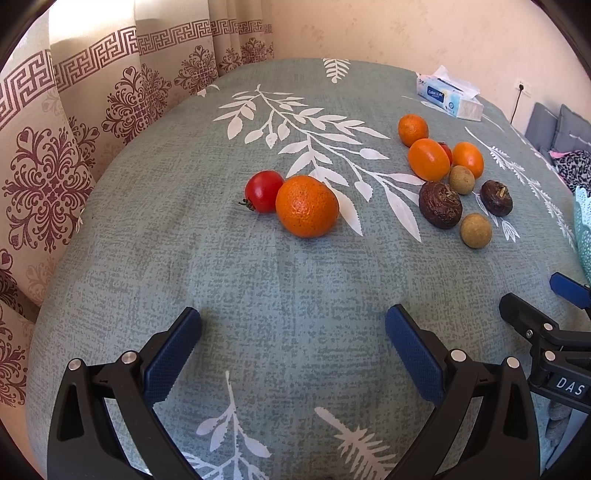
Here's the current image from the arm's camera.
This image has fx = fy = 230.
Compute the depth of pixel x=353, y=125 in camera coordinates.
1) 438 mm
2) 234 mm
2
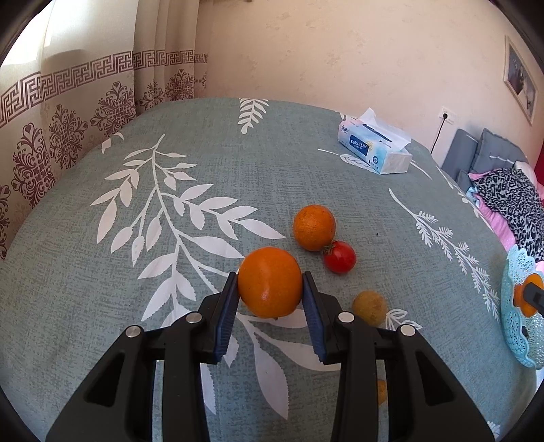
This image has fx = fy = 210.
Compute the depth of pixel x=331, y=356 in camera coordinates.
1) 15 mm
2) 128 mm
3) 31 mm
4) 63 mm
4
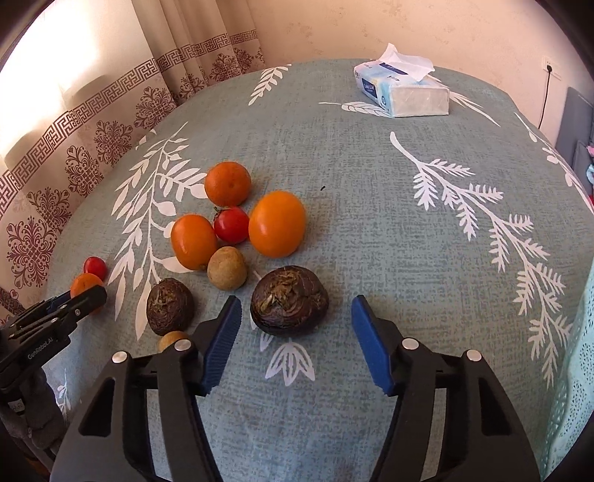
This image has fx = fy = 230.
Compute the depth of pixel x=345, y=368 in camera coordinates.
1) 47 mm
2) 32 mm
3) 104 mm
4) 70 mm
3
